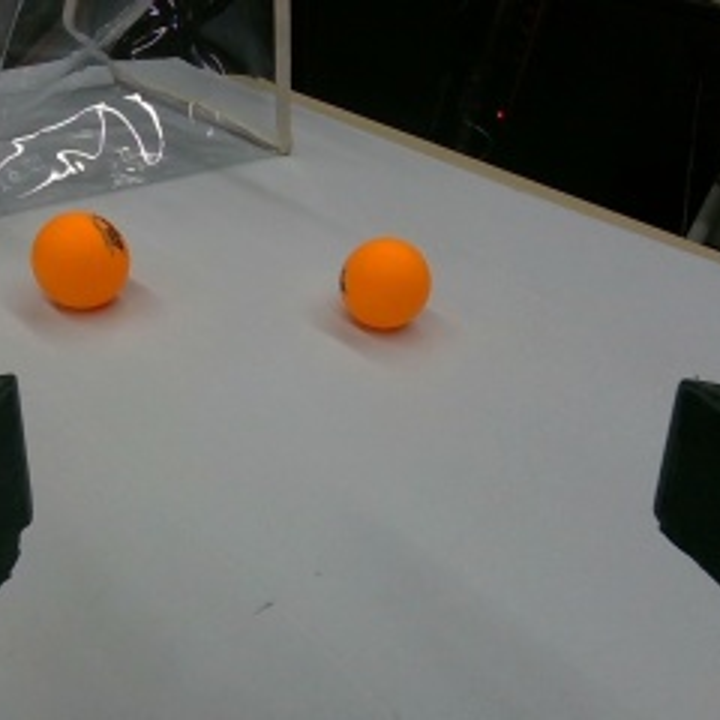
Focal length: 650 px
Measured across, the orange ball located at (79,247) comes to 39 millimeters.
